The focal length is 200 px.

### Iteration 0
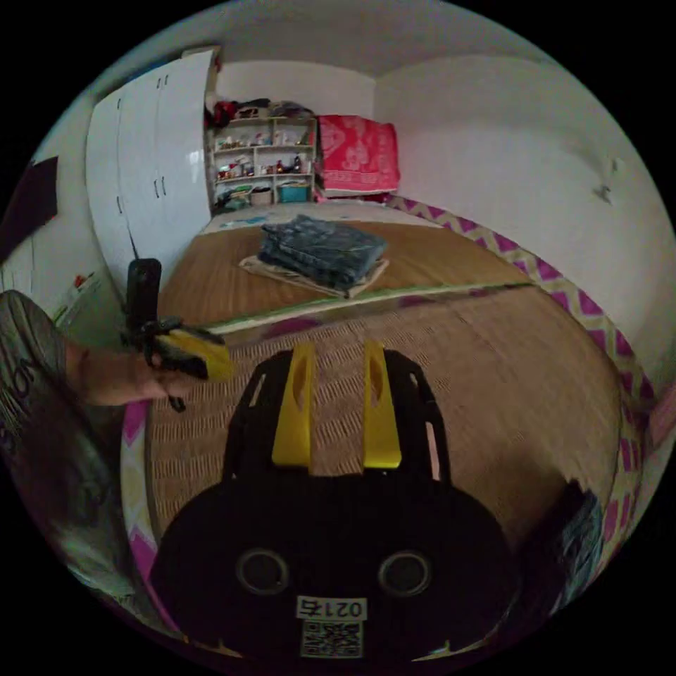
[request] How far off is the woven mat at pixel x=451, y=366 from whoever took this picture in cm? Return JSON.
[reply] {"estimate_cm": 44}
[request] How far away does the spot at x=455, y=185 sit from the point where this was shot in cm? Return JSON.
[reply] {"estimate_cm": 144}

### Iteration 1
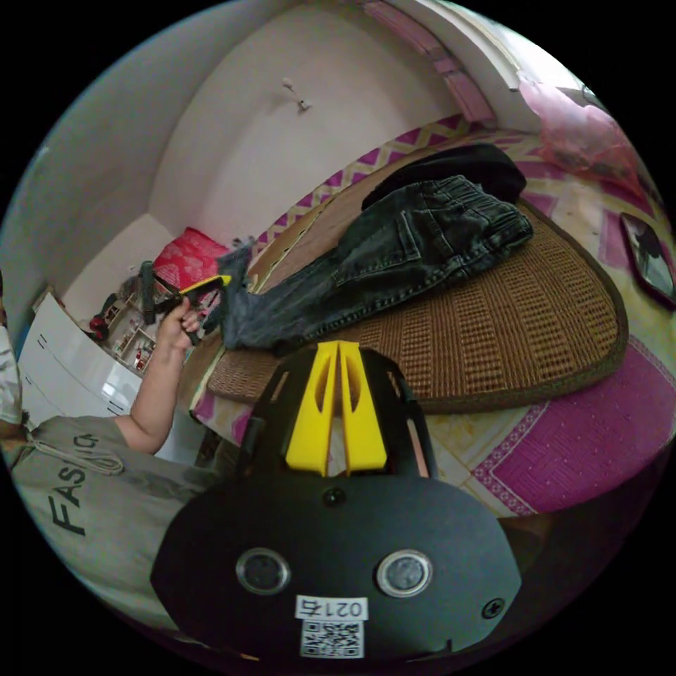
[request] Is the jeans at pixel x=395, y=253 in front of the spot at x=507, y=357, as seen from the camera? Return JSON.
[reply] {"estimate": false}
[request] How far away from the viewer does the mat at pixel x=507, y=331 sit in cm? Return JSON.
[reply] {"estimate_cm": 20}
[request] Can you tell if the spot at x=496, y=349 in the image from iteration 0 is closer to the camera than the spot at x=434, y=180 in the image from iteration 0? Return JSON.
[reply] {"estimate": true}
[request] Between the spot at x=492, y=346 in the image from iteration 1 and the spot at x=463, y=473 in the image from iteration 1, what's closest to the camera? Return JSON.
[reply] {"estimate": "spot at x=463, y=473 in the image from iteration 1"}
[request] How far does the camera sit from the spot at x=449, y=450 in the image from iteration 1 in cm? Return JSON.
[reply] {"estimate_cm": 18}
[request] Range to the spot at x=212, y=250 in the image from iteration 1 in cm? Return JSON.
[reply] {"estimate_cm": 265}
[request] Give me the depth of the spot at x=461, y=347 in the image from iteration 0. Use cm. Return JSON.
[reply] {"estimate_cm": 48}
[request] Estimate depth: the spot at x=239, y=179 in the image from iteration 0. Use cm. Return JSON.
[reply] {"estimate_cm": 189}
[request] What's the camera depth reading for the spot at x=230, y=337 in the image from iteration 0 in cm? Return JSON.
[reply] {"estimate_cm": 45}
